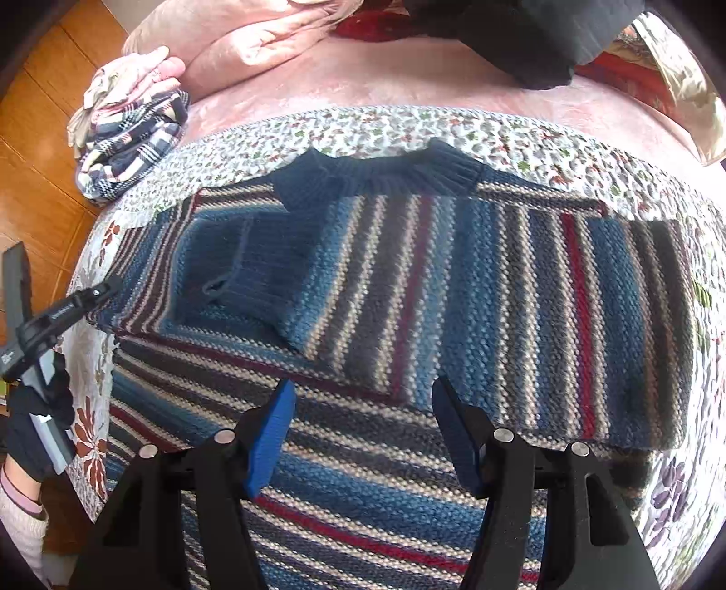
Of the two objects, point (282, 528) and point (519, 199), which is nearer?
point (282, 528)

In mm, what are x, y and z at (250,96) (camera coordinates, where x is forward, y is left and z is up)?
(411, 231, 435)

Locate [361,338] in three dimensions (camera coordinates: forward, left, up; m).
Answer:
(0.173, 0.001, -0.018)

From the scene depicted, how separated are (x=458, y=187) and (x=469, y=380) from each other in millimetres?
147

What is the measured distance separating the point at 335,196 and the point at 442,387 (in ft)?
0.597

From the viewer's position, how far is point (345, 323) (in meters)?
0.179

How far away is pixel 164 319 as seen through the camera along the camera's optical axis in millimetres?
233

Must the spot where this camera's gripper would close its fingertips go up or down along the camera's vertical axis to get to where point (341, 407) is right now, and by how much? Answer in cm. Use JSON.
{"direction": "down", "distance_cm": 2.6}

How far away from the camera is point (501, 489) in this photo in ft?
0.172

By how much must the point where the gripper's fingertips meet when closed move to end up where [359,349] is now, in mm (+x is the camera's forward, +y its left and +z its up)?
(40, 4, 12)

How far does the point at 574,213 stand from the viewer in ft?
0.533

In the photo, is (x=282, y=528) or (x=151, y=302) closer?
(x=282, y=528)

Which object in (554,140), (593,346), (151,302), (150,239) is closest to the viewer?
(593,346)

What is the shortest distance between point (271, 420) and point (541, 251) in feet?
0.601

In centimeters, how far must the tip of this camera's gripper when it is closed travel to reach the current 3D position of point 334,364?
4.4

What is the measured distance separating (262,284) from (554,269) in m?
0.212

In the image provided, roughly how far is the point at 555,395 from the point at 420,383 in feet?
0.273

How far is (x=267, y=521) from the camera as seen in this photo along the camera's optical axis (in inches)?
5.95

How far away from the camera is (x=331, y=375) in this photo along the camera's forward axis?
18.0 cm

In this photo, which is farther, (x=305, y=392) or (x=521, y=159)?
(x=521, y=159)

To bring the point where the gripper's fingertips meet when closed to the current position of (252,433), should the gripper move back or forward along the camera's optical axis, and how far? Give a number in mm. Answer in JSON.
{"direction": "back", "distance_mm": 52}

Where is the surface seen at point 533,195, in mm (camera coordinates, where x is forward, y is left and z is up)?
(179, -135, 91)

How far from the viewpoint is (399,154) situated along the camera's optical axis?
245mm

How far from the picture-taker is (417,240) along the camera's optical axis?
0.600 ft

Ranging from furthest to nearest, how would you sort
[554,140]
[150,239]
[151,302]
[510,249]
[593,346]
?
[150,239]
[151,302]
[554,140]
[510,249]
[593,346]

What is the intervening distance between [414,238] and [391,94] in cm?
26.8

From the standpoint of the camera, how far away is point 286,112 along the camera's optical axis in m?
0.334
